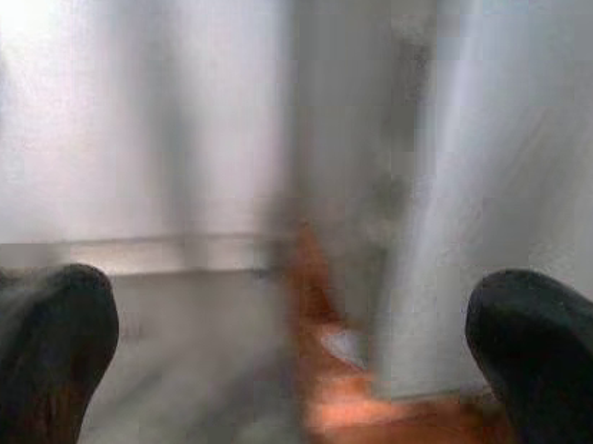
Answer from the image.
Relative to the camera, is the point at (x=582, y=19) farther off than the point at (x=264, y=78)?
no

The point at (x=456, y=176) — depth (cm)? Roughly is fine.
The camera is 49 cm from the point at (x=456, y=176).

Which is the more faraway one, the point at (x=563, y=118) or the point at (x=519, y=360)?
The point at (x=563, y=118) is further.

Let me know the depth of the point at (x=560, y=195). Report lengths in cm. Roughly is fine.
Around 53 cm.

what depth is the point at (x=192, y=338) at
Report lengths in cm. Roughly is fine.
Approximately 96 cm.

